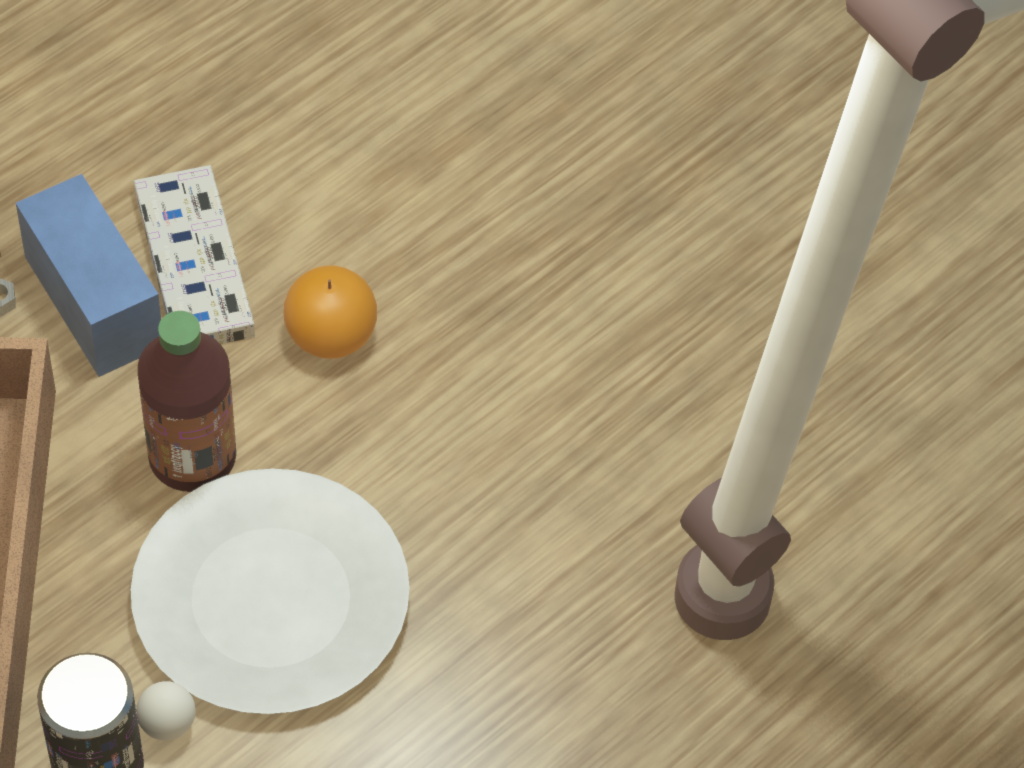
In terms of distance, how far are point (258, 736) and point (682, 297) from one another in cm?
50.8

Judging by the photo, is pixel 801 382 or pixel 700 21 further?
pixel 700 21

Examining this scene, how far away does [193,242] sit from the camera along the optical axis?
8.099 ft

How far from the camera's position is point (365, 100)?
2.576m

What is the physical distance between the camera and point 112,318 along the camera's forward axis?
2368mm

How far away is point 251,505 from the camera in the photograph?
7.721 feet

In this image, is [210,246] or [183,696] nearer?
[183,696]

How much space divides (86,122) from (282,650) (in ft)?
1.703

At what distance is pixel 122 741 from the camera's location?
7.080ft

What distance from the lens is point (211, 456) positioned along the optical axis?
233.6 cm

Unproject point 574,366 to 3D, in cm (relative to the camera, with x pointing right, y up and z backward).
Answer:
(4.9, 1.4, -244.3)

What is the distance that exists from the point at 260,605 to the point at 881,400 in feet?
1.693

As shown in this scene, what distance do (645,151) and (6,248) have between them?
0.527 m

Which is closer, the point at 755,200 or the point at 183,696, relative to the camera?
the point at 183,696

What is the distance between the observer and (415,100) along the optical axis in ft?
8.456

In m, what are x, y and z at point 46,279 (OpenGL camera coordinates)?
(-0.366, 0.082, -2.440)

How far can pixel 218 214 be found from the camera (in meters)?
2.484
